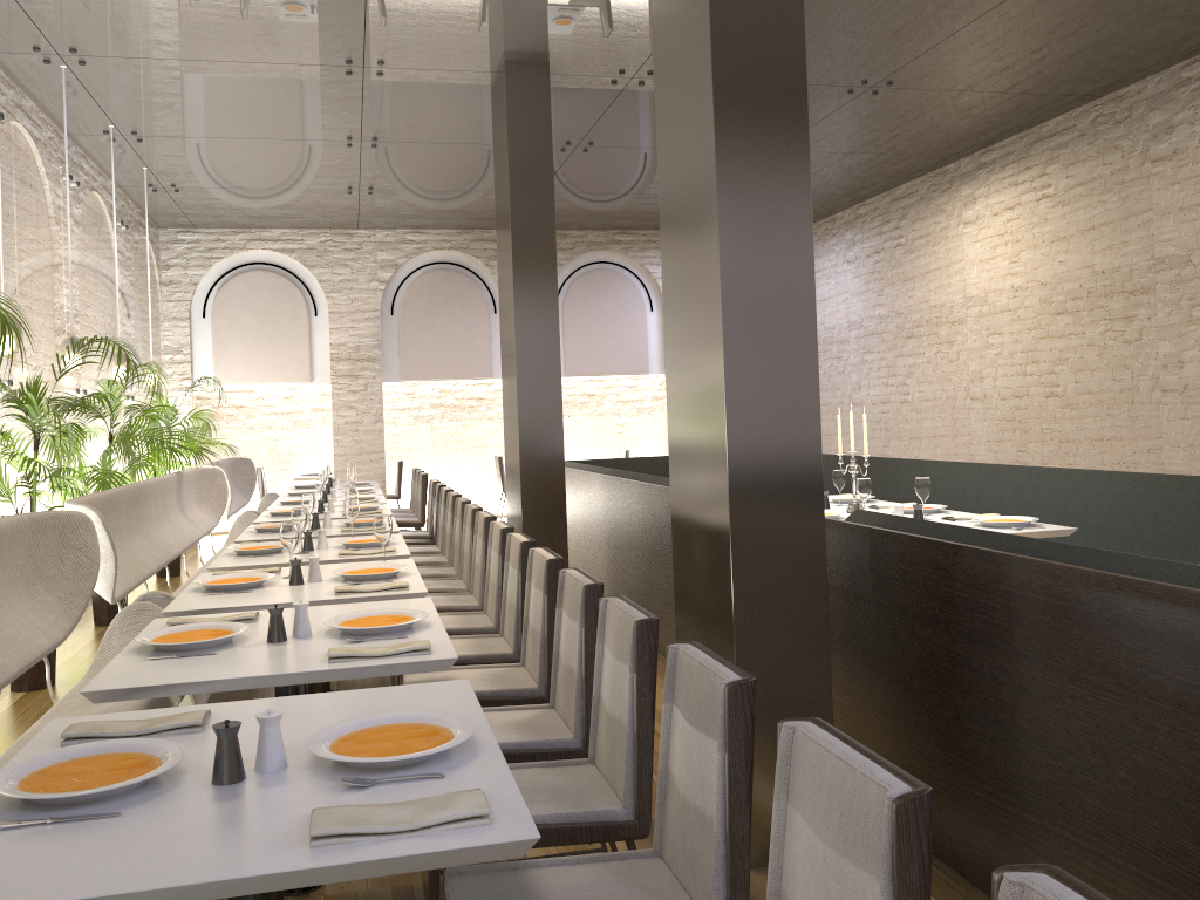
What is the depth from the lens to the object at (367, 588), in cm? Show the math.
Opposite edges: (334, 590), (409, 585)
Actual span parallel to the image plane ≈ 28.7 cm
Span in pixels = √((409 − 334)² + (590 − 585)²) = 75 px
Focal length ≈ 1040 px
Depth = focal length × actual span ÷ span in pixels = 1040 × 28.7 ÷ 75 = 398.0 cm
